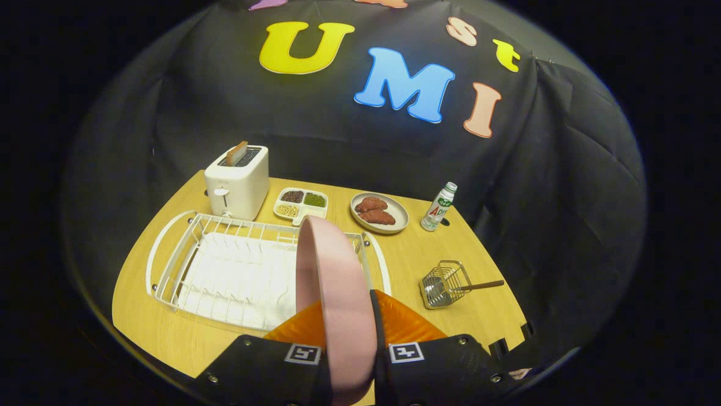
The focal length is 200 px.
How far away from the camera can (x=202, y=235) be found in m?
0.369

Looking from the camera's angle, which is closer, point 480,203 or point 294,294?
point 294,294

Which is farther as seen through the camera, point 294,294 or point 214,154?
point 214,154

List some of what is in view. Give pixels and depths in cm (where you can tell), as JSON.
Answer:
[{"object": "spoon", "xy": [483, 285], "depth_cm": 31.9}, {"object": "pink plate", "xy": [333, 292], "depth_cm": 8.4}, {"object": "small wire basket", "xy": [443, 284]}, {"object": "white wire dish rack", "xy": [230, 271]}, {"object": "white toaster", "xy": [237, 182], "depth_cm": 37.9}, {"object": "divided snack tray", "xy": [301, 205], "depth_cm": 58.6}]

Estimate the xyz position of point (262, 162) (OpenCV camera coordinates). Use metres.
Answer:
(-0.264, -0.128, 0.488)

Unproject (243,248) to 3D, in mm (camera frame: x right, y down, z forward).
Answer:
(-267, 115, 390)

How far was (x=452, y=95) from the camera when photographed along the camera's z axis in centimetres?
65.2

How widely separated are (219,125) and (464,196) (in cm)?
118.0

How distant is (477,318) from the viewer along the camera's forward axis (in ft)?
1.161

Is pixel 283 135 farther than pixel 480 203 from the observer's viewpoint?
No

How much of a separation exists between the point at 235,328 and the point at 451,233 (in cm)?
71.7

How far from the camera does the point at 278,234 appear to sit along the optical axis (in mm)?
458

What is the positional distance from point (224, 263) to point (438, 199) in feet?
2.029

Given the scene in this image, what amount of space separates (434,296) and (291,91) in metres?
0.815

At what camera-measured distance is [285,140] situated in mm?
666

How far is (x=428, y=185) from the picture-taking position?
0.892 meters

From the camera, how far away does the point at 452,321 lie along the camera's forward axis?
1.134 ft

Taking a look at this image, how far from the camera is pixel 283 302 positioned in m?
0.316
